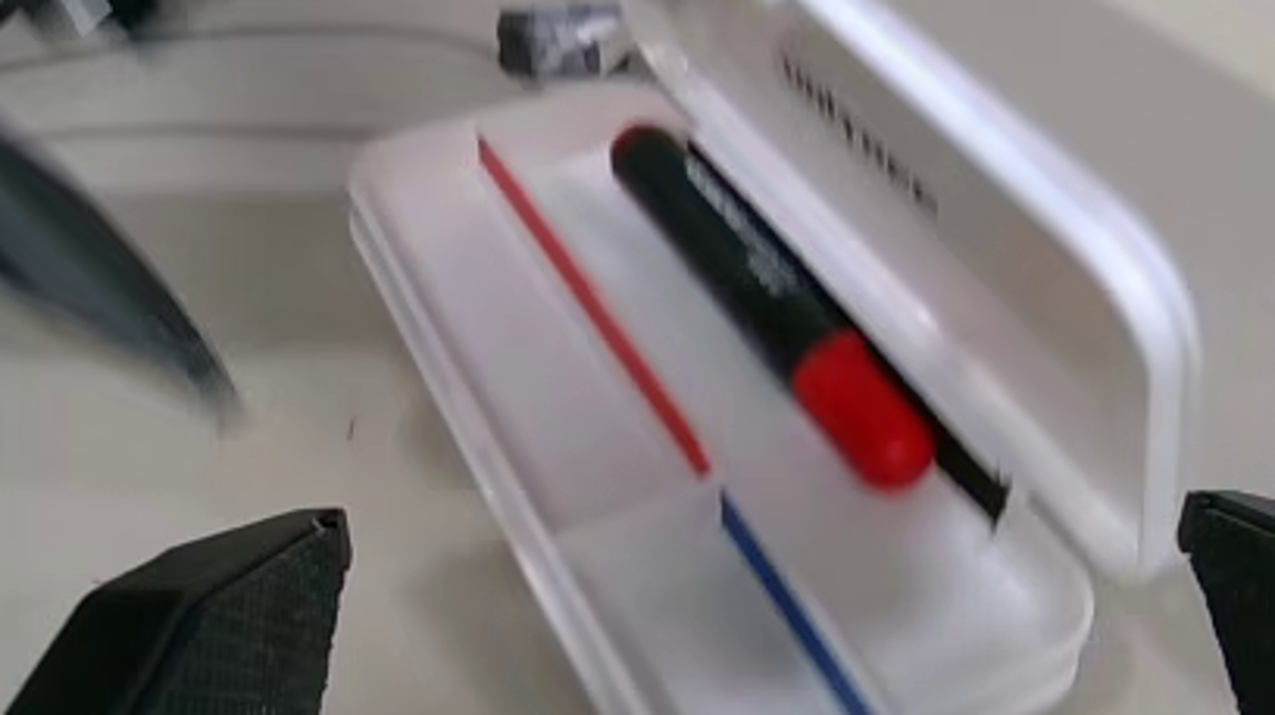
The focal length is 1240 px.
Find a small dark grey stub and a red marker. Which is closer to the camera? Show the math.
Small dark grey stub: pixel (564, 32), depth: about 34.0 cm
Red marker: pixel (792, 323), depth: about 25.5 cm
Compare the depths: 25.5 < 34.0
Answer: red marker
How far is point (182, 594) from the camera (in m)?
0.076
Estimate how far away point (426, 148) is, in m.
0.307
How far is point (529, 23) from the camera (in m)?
0.341
